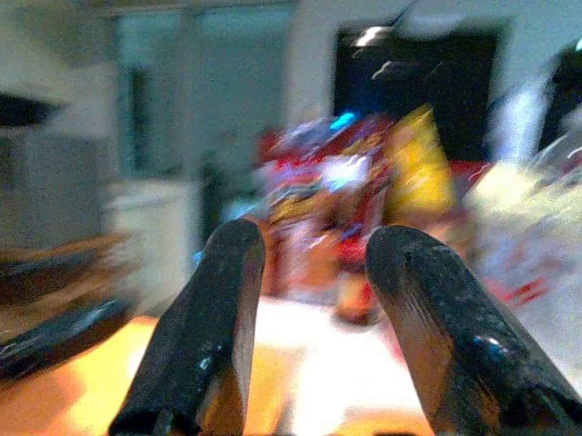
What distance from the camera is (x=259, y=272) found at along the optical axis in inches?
3.63

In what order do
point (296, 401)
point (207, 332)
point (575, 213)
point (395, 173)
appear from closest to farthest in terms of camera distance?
point (207, 332)
point (296, 401)
point (575, 213)
point (395, 173)

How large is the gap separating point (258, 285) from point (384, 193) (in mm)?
445

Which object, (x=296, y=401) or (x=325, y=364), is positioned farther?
(x=325, y=364)

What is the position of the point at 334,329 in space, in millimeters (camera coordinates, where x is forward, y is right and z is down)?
(503, 60, 161)

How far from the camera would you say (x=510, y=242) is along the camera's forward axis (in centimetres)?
41.0

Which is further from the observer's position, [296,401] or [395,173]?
[395,173]

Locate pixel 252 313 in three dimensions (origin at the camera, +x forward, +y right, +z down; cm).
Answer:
(7.9, -0.8, 2.2)

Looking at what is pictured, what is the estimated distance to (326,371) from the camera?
1.308 feet

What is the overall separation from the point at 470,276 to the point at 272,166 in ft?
1.564

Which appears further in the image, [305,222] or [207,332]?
[305,222]

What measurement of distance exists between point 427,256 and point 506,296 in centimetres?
42.1

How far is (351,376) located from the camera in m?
0.393

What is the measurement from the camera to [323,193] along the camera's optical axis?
1.648ft

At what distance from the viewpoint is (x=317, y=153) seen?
20.94 inches

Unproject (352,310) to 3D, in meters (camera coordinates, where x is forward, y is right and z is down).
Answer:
(0.471, 0.079, 0.126)

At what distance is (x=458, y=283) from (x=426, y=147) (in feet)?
1.584

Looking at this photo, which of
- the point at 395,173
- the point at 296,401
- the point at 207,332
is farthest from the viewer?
the point at 395,173

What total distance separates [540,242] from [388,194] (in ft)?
0.620

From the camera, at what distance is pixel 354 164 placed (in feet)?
1.652

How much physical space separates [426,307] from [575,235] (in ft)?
1.278

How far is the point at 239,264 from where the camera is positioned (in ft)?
0.237

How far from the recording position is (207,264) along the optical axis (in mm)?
73
